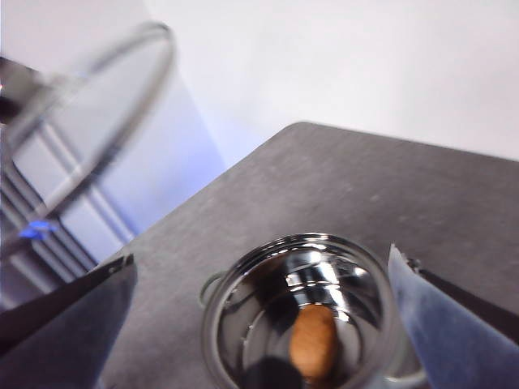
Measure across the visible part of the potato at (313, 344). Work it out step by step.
Real size ≈ 5.6 cm
Endpoints: (290, 340), (337, 349)
Apparent size = √((337 - 290)² + (349 - 340)²) = 48 px
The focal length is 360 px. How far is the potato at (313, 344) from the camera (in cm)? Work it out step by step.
Distance from the camera = focal length · real size / apparent size = 360 · 5.6 / 48 = 42.0 cm
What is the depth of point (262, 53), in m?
1.059
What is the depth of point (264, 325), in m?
0.525
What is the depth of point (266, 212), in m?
0.805
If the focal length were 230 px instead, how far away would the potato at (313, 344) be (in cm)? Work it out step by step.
Distance from the camera = focal length · real size / apparent size = 230 · 5.6 / 48 = 26.8 cm
